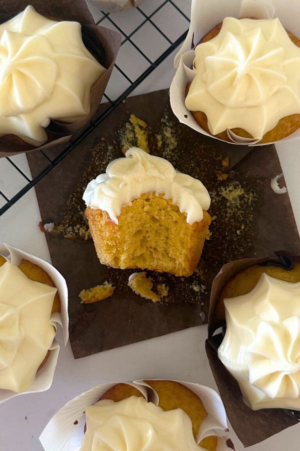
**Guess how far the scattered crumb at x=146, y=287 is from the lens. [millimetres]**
The camera is 334 millimeters from the scattered crumb at x=146, y=287.

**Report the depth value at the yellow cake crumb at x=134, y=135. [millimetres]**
Its depth is about 334 millimeters.

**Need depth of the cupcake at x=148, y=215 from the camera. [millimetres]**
Looks like 312 millimeters.

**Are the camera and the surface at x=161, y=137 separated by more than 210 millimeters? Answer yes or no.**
yes

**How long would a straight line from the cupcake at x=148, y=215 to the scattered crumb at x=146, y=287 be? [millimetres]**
Somewhere around 45 millimeters.

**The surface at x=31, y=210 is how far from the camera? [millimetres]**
The surface at x=31, y=210 sits about 336 millimeters away.

